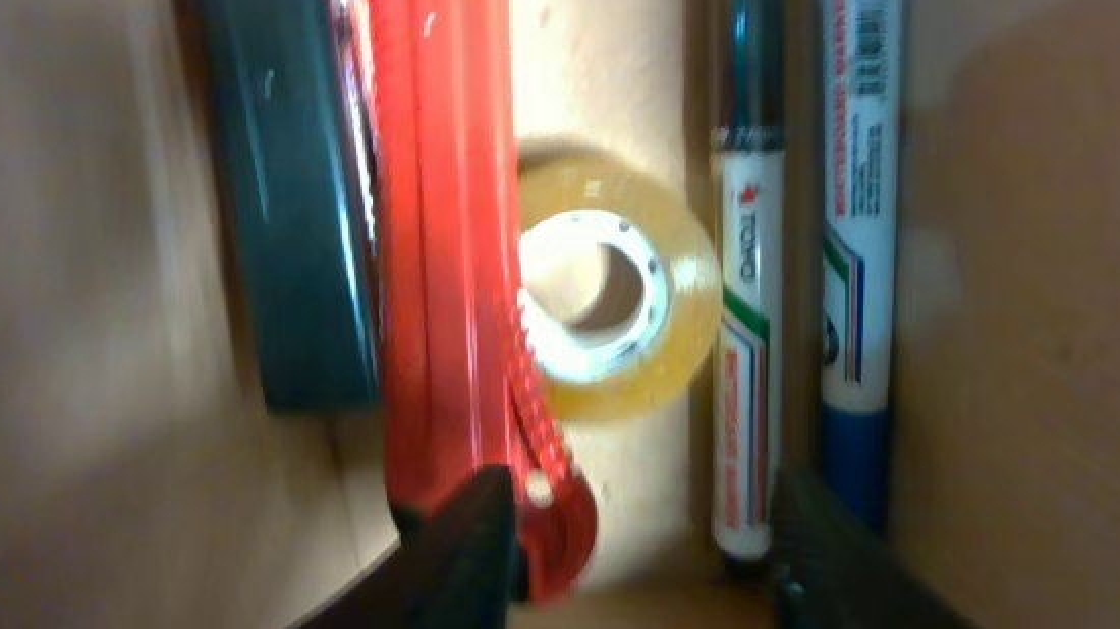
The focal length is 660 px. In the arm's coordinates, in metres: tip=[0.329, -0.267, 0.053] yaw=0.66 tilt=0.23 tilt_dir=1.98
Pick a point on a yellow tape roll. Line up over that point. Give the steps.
Yellow tape roll: at (620, 369)
Spot straight below the gripper: (615, 371)
Gap right in the image ~ 0.001 m
Gap up in the image ~ 0.000 m
Image right, in the arm's axes = (cos(yaw), sin(yaw)) = (cos(0.66), sin(0.66)) = (0.790, 0.613)
Image up, in the arm's axes = (-sin(yaw), cos(yaw)) = (-0.613, 0.790)
Move = gap right * image right + gap up * image up = 0.001 * (0.790, 0.613) + 0.000 * (-0.613, 0.790) = (0.001, 0.001) m
New position = tip + move = (0.329, -0.267) + (0.001, 0.001) = (0.330, -0.266) m
Distance to move = sqrt(0.001**2 + 0.001**2) = 0.001 m
Lined up before moving (within 0.02 m)? 0.001 < 0.02, so yes
